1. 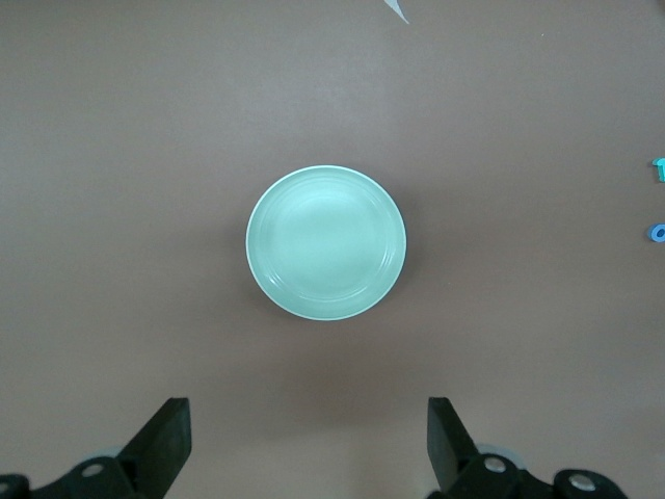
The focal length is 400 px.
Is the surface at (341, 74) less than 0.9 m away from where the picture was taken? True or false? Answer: true
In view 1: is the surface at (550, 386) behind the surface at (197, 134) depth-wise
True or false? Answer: true
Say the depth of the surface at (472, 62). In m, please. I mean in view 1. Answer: 0.473
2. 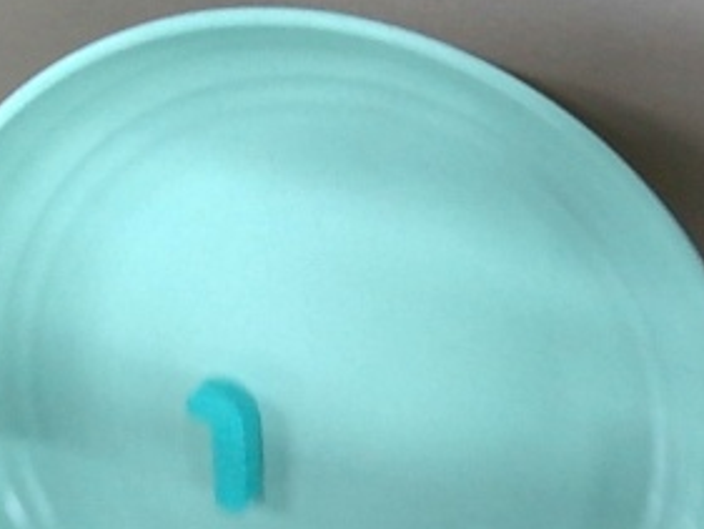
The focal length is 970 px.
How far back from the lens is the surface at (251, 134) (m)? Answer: 0.216
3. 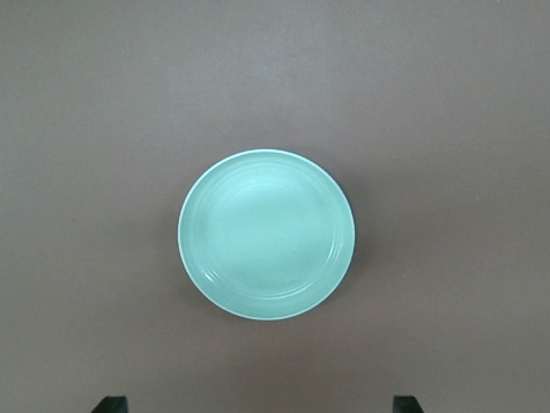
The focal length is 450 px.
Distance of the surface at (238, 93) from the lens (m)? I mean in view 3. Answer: 0.499
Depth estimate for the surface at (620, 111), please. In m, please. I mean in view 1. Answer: 0.493
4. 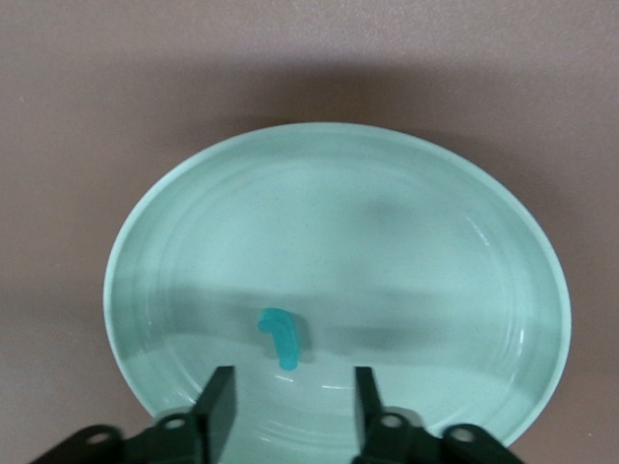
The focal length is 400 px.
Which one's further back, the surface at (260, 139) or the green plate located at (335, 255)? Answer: green plate located at (335, 255)
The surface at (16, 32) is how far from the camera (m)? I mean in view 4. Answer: 0.154
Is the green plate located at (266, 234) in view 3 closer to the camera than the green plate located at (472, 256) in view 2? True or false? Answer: false
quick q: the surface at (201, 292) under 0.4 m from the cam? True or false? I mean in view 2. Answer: true
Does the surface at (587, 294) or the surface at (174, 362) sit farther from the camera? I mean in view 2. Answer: surface at (174, 362)
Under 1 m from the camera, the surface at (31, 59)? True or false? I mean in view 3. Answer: true
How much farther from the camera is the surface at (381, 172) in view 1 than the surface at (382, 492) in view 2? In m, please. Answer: 0.270
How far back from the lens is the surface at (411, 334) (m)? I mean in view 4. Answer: 0.186
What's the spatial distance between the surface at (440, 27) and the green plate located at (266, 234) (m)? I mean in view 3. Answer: 0.295
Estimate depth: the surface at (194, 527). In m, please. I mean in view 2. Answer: 0.253
